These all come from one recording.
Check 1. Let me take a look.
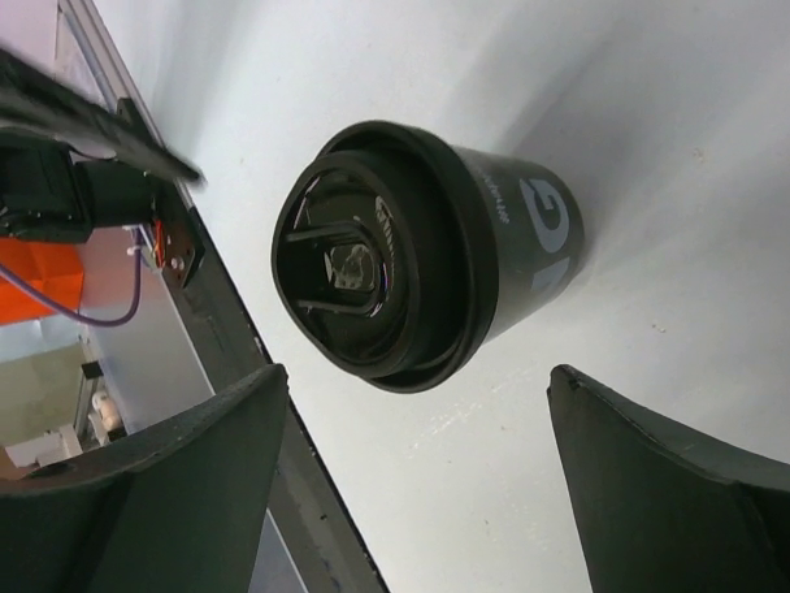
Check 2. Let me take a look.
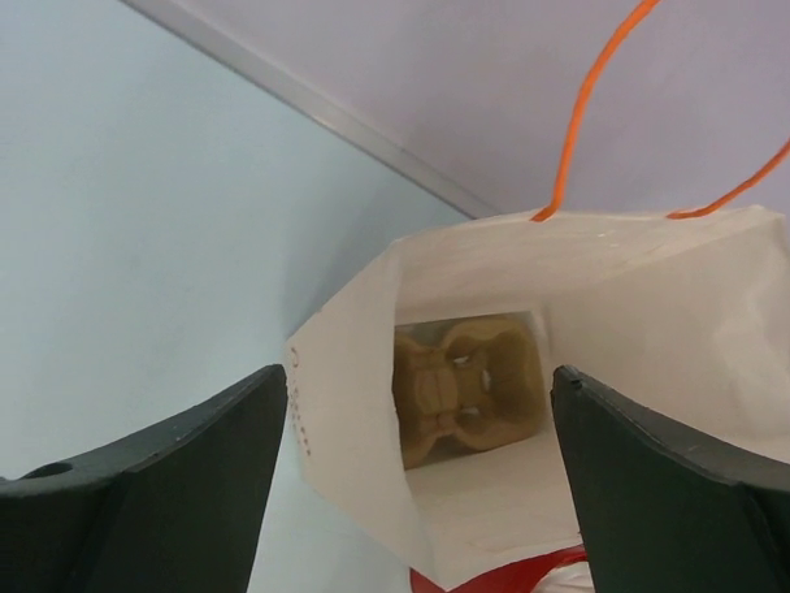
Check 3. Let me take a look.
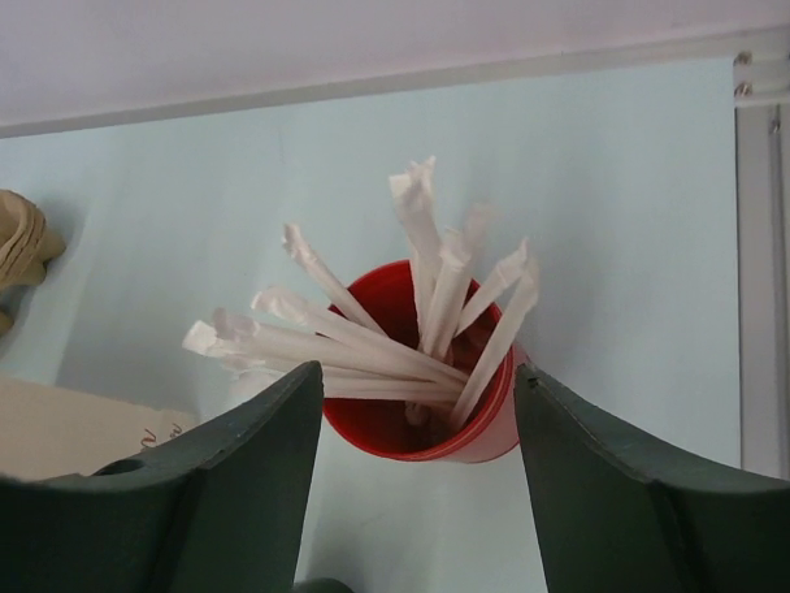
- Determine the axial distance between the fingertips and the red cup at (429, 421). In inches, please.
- Roughly 3.9 inches
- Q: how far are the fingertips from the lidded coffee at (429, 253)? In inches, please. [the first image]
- Roughly 1.4 inches
